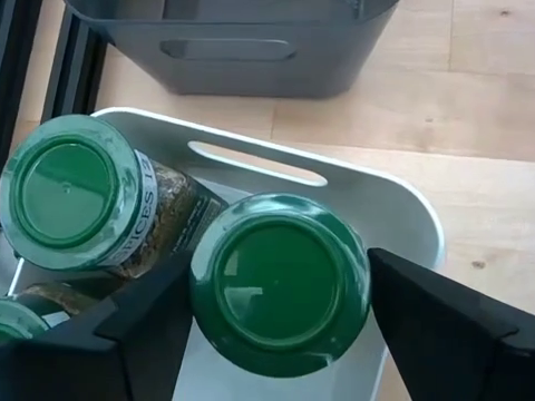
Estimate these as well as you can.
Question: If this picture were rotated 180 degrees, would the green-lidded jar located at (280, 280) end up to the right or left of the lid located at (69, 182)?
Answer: Left.

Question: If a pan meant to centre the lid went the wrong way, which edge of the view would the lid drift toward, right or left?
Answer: Left.

